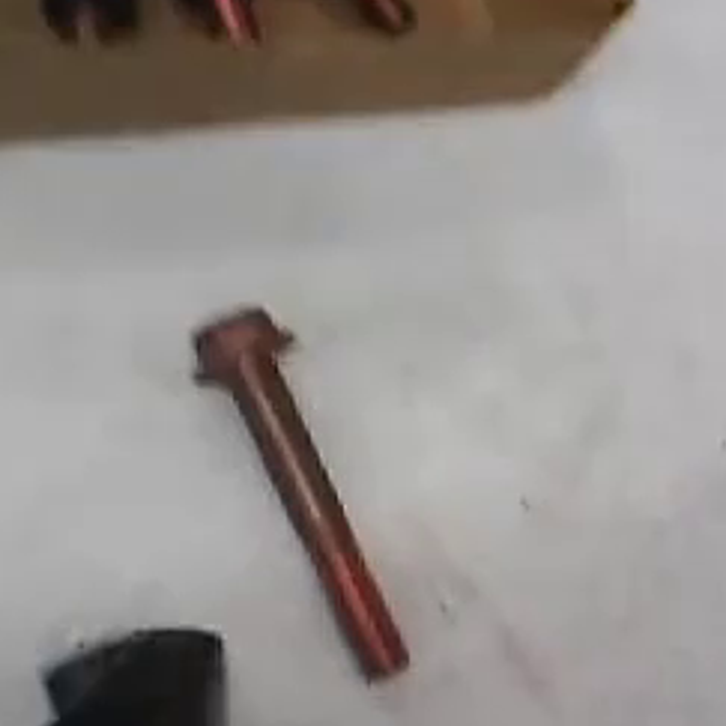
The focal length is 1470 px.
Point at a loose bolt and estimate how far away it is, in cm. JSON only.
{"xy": [303, 488], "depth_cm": 27.4}
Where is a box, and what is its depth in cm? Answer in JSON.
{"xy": [231, 85], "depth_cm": 29.5}
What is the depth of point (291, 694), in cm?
26.6
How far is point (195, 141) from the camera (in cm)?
31.0
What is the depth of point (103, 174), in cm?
29.8
